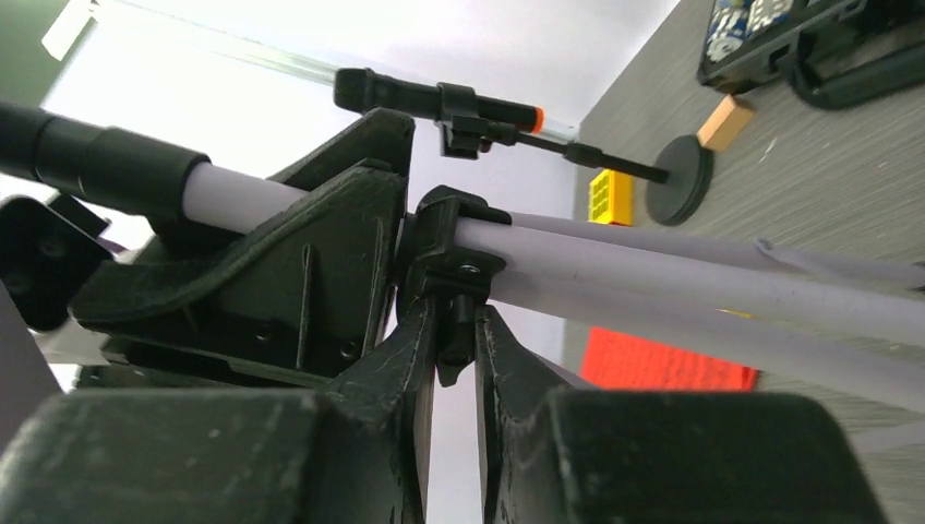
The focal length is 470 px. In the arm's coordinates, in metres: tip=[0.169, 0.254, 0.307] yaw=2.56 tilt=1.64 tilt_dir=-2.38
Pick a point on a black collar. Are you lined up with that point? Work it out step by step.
Black collar: pixel (449, 249)
Where the gripper would land, going straight down: (455, 316)
Error right in the image ≈ 0.025 m
Error up in the image ≈ 0.000 m
Image right, in the arm's axes = (cos(yaw), sin(yaw)) = (cos(2.56), sin(2.56)) = (-0.836, 0.549)
Image up, in the arm's axes = (-sin(yaw), cos(yaw)) = (-0.549, -0.836)
Move = error right × image right + error up × image up = 0.025 × (-0.836, 0.549) + 0.000 × (-0.549, -0.836) = (-0.021, 0.014) m
Goal = tip + move = (0.169, 0.254) + (-0.021, 0.014) = (0.148, 0.268) m
Distance to move = √((-0.021)² + 0.014²) = 0.025 m
Lined up (within 0.02 m)? 0.025 ≥ 0.02, so no
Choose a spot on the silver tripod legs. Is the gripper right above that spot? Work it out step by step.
Silver tripod legs: pixel (676, 286)
Where the gripper would land, going straight down: (455, 316)
Error right in the image ≈ 0.033 m
Error up in the image ≈ -0.001 m
Image right, in the arm's axes = (cos(yaw), sin(yaw)) = (cos(2.56), sin(2.56)) = (-0.836, 0.549)
Image up, in the arm's axes = (-sin(yaw), cos(yaw)) = (-0.549, -0.836)
Move = error right × image right + error up × image up = 0.033 × (-0.836, 0.549) + (-0.001) × (-0.549, -0.836) = (-0.027, 0.019) m
Goal = tip + move = (0.169, 0.254) + (-0.027, 0.019) = (0.142, 0.273) m
Distance to move = √((-0.027)² + 0.019²) = 0.033 m
Lined up (within 0.02 m)? 0.033 ≥ 0.02, so no
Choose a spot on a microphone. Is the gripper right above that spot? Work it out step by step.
Microphone: pixel (436, 98)
Where the gripper would land, going straight down: (455, 316)
Error right in the image ≈ -0.068 m
Error up in the image ≈ 0.409 m
Image right, in the arm's axes = (cos(yaw), sin(yaw)) = (cos(2.56), sin(2.56)) = (-0.836, 0.549)
Image up, in the arm's axes = (-sin(yaw), cos(yaw)) = (-0.549, -0.836)
Move = error right × image right + error up × image up = -0.068 × (-0.836, 0.549) + 0.409 × (-0.549, -0.836) = (-0.168, -0.379) m
Goal = tip + move = (0.169, 0.254) + (-0.168, -0.379) = (0.001, -0.125) m
Distance to move = √((-0.168)² + (-0.379)²) = 0.415 m
Lined up (within 0.02 m)? 0.415 ≥ 0.02, so no
